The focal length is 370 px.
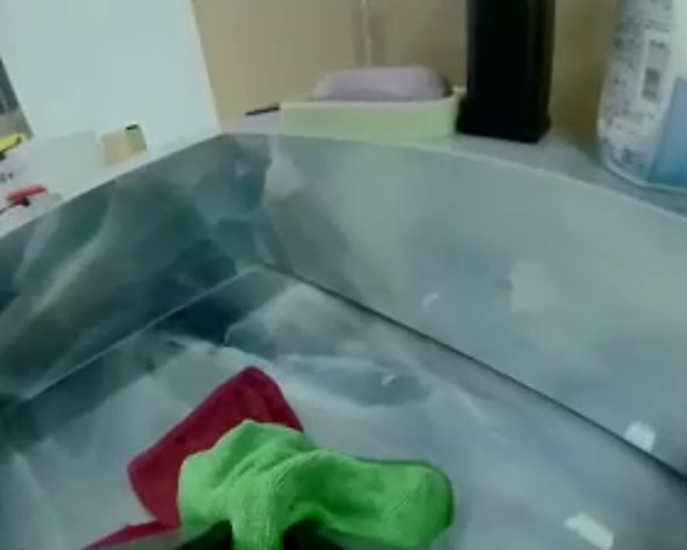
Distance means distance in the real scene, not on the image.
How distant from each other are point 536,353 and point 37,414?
34.7 centimetres

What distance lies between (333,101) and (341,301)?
0.15 meters

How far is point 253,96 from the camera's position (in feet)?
1.55

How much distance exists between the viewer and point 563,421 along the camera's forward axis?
0.20m

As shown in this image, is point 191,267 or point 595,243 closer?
point 595,243

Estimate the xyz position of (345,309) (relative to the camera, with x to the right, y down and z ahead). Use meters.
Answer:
(0.002, 0.028, 0.300)

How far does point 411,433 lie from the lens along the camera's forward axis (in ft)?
0.67

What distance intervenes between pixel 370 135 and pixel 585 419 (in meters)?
0.22

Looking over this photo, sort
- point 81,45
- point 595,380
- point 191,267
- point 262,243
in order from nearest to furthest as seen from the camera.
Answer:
1. point 595,380
2. point 191,267
3. point 262,243
4. point 81,45

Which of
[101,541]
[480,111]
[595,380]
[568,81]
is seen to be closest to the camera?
[101,541]

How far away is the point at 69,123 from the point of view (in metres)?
1.04

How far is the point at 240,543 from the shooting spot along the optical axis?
0.08 meters

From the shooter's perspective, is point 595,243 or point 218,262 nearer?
point 595,243

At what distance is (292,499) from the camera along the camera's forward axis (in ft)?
0.31

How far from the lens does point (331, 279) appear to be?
0.31 metres

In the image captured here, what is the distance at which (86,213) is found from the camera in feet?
0.74

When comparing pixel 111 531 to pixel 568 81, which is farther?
pixel 568 81

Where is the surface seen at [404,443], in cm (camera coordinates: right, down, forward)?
(3.8, 9.5, 19.8)

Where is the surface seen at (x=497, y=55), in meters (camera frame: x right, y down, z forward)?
(0.087, -0.122, 0.193)

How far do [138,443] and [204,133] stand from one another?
0.864 feet

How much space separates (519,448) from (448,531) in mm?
67

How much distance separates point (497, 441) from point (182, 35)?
66.4 centimetres

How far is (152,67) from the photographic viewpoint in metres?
0.60
